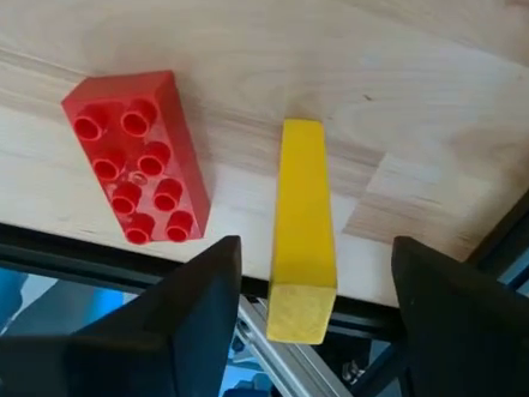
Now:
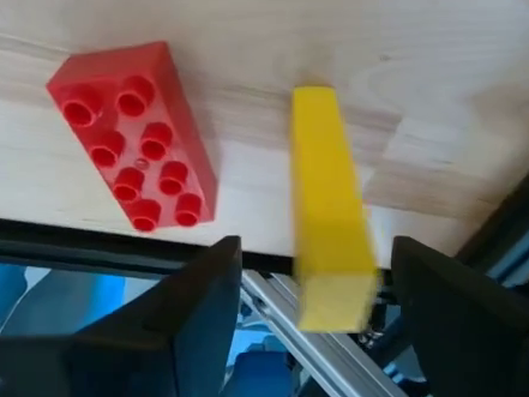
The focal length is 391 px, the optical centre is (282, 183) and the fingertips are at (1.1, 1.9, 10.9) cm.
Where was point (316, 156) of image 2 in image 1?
[294, 180]
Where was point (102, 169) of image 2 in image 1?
[103, 181]
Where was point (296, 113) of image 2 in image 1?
[284, 142]
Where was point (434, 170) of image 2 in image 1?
[415, 207]
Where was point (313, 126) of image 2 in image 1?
[296, 154]
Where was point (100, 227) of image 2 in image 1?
[96, 238]
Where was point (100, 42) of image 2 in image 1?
[113, 67]
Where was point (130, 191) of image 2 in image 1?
[127, 204]
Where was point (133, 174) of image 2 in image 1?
[131, 188]
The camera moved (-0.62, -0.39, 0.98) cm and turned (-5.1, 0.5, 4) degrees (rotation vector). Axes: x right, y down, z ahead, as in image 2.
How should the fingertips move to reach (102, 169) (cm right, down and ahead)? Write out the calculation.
Same point in image 1: (103, 181)
Lens distortion: small
With the camera's turn undone = (103, 181) rotated by (5.1, -0.5, -4) degrees = (97, 159)
Shift in y = 159 - 169 = -10 px
Pixels from centre = 159 - 183 = -24 px
Depth = (focal length · move down - pixels from centre · move ahead) / shift = (391 · (-0.39) - (-24) · 0.98) / (-10) = (-152.49 - (-23.52)) / (-10) = -128.97 / (-10) = 12.9 cm
Right of the camera = (x - centre x) · depth / focal length = (102 - 282) · 12.9 / 391 = -5.9 cm
Down from the camera = (y - centre y) · depth / focal length = (169 - 183) · 12.9 / 391 = -0.5 cm
Offset = (right, down, depth) - fingertips = (-5.9, -0.5, 12.9) - (1.1, 1.9, 10.9) = (-7.0, -2.4, 2.0) cm
Would the fingertips close on that exact spot? no
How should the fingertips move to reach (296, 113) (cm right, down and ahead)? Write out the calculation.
Same point in image 1: (284, 142)
Lens distortion: small
With the camera's turn undone = (284, 142) rotated by (5.1, -0.5, -4) degrees = (276, 106)
Shift in x = 276 - 296 = -20 px
Pixels from centre = 276 - 282 = -6 px
Depth = (focal length · move right - pixels from centre · move ahead) / shift = (391 · (-0.62) - (-6) · 0.98) / (-20) = (-242.42 - (-5.88)) / (-20) = -236.54 / (-20) = 11.8 cm
Right of the camera = (x - centre x) · depth / focal length = (296 - 282) · 11.8 / 391 = 0.4 cm
Down from the camera = (y - centre y) · depth / focal length = (113 - 183) · 11.8 / 391 = -2.1 cm
Offset = (right, down, depth) - fingertips = (0.4, -2.1, 11.8) - (1.1, 1.9, 10.9) = (-0.7, -4.0, 0.9) cm
Would the fingertips close on that exact spot? no
